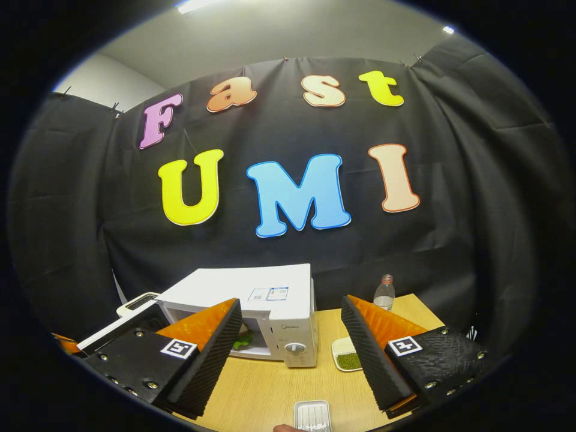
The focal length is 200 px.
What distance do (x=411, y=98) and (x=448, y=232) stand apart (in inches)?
27.95

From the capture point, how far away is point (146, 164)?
2.206ft

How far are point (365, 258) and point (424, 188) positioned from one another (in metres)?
0.387

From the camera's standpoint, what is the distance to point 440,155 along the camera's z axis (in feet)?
1.872

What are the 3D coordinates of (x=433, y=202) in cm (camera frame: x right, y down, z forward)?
(56.7, -6.4, 58.9)

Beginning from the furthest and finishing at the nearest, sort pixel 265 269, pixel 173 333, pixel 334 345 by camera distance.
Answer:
pixel 265 269, pixel 334 345, pixel 173 333

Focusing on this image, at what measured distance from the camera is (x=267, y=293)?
1.358 feet

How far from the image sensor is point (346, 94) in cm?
62.6

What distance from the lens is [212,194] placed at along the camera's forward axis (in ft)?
2.151

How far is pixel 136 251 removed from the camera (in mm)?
660

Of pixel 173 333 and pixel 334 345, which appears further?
pixel 334 345

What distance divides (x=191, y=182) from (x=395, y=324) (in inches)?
29.85

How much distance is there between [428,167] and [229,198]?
0.783 metres

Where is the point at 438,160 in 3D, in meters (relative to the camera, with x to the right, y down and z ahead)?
(0.614, -0.263, 0.574)

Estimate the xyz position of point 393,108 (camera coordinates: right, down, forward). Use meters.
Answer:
(0.453, -0.527, 0.608)

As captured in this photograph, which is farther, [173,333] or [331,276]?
[331,276]

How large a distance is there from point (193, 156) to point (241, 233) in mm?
395

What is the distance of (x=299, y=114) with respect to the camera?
2.093 ft

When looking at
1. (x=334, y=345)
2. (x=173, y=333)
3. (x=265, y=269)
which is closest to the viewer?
(x=173, y=333)

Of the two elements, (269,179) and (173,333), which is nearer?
(173,333)

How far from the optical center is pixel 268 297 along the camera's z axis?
1.278ft

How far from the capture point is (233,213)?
0.657 meters

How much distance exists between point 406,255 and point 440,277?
0.766 ft
